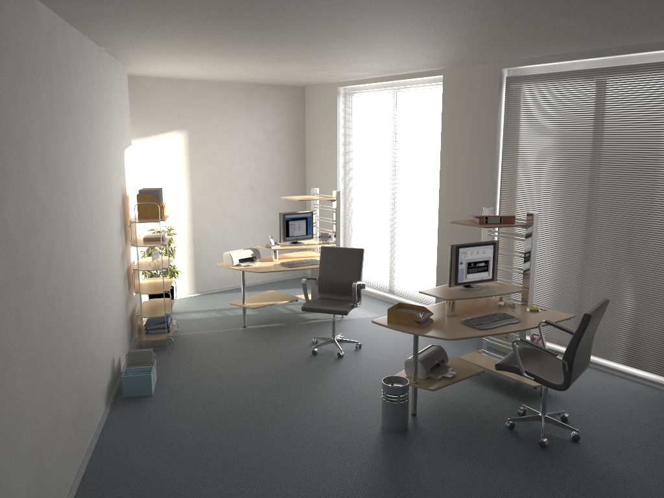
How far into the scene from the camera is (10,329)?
2.73 metres

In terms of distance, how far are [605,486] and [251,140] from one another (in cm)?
640

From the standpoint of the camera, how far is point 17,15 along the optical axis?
2978 mm

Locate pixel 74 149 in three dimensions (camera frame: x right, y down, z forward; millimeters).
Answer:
(-1809, -700, 4047)

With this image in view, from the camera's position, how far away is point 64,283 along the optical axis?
3.67 meters

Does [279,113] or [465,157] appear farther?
[279,113]

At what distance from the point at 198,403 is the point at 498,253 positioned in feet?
9.62

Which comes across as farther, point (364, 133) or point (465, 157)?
point (364, 133)

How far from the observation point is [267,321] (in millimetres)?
7041

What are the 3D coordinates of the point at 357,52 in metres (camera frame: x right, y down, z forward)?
(0.24, -1.83, 5.34)

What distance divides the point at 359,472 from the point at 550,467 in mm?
1304

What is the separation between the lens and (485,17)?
12.5 ft

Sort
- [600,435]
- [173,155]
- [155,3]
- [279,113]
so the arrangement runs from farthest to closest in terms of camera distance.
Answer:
[279,113] > [173,155] > [600,435] > [155,3]

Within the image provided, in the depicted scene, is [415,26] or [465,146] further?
[465,146]

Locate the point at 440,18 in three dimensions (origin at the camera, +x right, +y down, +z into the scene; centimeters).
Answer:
(73, -154, 385)

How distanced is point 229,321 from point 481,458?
384 cm

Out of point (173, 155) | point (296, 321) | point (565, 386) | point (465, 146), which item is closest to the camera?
point (565, 386)

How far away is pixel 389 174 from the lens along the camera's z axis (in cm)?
788

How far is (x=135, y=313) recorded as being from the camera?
646cm

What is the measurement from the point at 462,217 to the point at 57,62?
4545 mm

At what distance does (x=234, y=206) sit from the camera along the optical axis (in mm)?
8435

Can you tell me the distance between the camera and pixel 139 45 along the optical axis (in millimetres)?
4915

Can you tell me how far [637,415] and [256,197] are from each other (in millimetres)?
5783
